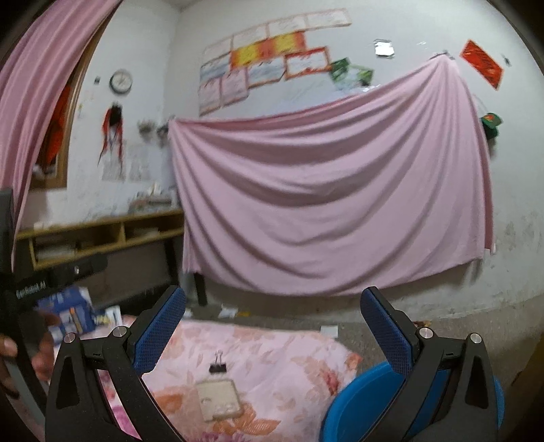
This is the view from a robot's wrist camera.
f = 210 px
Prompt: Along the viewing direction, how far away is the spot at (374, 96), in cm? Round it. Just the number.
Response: 80

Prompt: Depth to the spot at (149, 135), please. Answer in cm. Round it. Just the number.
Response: 131

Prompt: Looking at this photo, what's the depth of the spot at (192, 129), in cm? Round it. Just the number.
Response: 119

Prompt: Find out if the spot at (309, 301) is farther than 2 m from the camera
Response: nope

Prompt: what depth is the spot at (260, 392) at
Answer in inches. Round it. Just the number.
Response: 7

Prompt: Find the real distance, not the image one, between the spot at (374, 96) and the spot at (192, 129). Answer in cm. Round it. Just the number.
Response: 109

